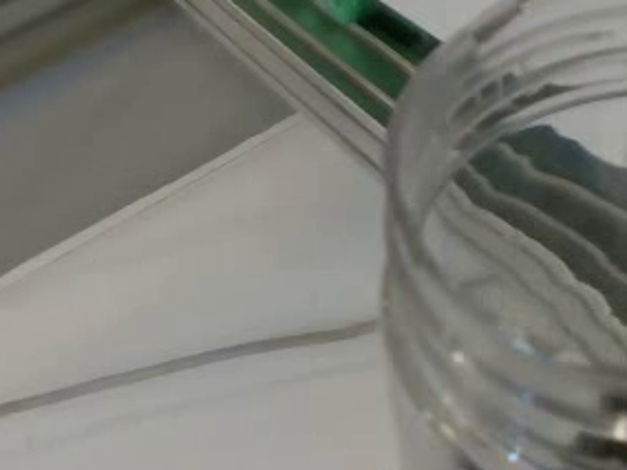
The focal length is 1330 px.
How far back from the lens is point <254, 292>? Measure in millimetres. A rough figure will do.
883 mm
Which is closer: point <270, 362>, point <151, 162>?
Point <270, 362>
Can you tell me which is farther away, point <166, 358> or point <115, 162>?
Point <115, 162>
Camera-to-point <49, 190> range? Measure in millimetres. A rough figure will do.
1034 mm
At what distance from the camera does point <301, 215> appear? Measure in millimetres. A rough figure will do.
930 mm
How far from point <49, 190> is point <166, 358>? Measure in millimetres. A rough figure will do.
235 mm
